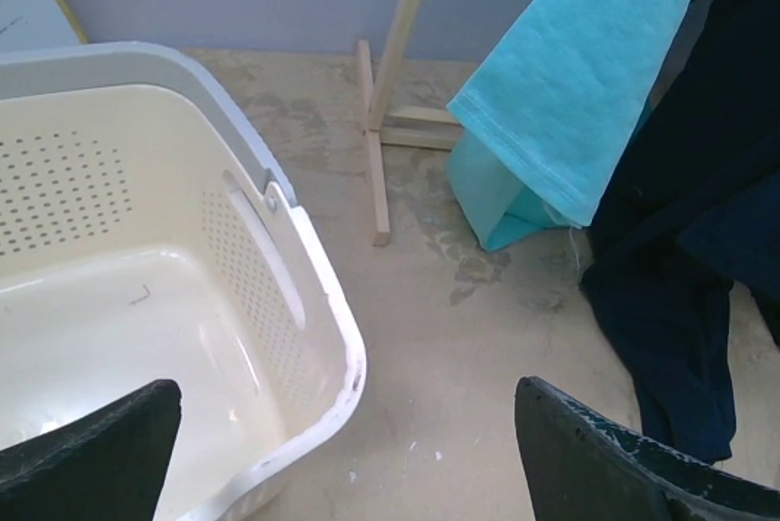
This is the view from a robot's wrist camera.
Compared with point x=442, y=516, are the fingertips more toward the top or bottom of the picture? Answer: The fingertips are closer to the top edge than point x=442, y=516.
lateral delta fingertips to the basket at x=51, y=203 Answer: Should be 0.218 m left.
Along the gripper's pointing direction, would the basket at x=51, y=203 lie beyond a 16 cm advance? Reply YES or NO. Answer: YES.
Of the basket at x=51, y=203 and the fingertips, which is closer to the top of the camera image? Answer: The basket at x=51, y=203 is closer to the top edge than the fingertips.
